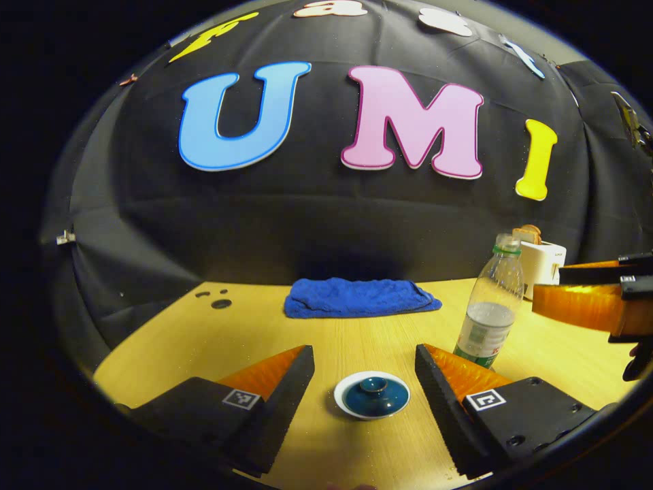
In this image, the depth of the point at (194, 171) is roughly 0.433 meters.
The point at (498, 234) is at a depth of 0.504 meters.
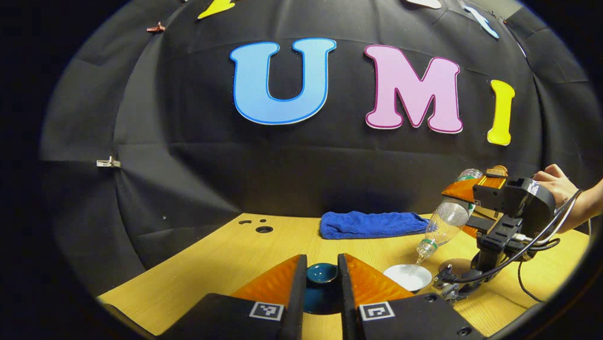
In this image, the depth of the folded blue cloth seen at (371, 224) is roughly 0.552 meters.
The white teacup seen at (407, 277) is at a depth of 0.249 meters.
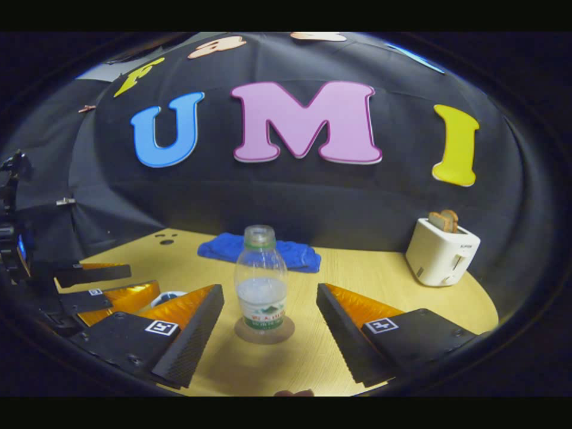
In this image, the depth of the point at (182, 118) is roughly 0.412 meters.
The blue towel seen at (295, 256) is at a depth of 0.480 meters.
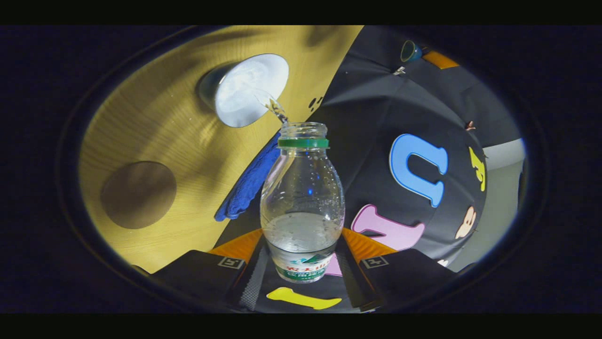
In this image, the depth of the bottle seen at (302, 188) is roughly 0.092 meters.
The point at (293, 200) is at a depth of 0.092 meters.
